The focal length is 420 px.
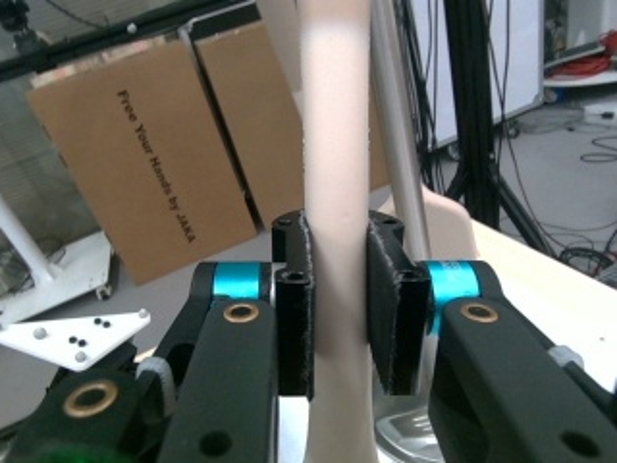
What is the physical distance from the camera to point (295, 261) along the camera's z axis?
0.274 ft

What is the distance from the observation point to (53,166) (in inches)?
90.29

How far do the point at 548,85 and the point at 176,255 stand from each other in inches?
85.67

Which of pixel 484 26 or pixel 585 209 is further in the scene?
pixel 585 209

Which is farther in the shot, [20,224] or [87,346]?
[20,224]

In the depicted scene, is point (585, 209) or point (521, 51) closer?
point (585, 209)

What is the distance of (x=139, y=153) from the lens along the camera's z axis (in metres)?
1.674

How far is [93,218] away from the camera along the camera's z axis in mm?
2473

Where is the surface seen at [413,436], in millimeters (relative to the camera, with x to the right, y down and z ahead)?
(83, 163, 334)

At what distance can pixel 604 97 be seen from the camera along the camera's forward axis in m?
2.295

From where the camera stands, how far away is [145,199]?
1.760 meters

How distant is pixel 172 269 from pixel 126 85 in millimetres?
822

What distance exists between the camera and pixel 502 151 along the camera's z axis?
6.919 feet

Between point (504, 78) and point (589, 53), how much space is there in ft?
2.195

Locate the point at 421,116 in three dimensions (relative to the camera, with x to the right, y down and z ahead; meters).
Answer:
(0.345, -0.353, 1.303)

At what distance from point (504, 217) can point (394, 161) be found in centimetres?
154.7

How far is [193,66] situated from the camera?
1624mm

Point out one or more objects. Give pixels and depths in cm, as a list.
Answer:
- white three-cornered plate (62,338): 25.4 cm
